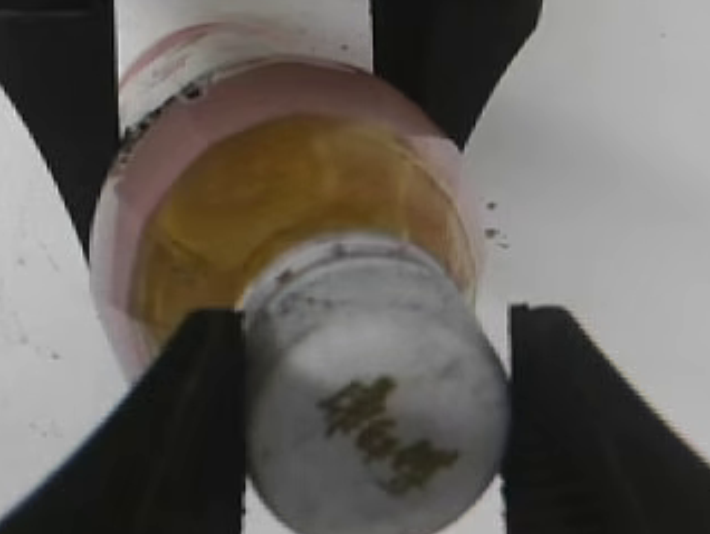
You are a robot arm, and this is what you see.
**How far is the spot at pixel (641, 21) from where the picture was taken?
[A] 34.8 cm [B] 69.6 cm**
A

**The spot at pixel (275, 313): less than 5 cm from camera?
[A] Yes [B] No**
B

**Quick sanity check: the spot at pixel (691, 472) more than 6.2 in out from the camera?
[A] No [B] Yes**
A

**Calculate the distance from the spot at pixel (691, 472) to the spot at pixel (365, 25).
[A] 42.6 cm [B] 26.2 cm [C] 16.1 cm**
B

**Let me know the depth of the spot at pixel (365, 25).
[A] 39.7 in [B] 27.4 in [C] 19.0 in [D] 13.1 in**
D

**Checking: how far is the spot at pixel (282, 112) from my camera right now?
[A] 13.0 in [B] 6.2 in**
B

